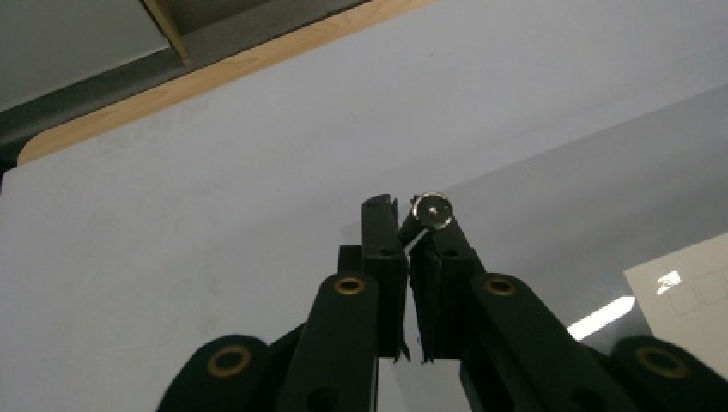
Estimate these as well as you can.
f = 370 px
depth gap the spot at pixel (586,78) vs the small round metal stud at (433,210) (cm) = 17.4
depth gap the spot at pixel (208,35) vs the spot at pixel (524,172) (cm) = 107.2
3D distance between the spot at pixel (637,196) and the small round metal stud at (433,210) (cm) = 19.3
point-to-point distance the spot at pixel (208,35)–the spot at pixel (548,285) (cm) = 143.7
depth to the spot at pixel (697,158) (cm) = 22.7
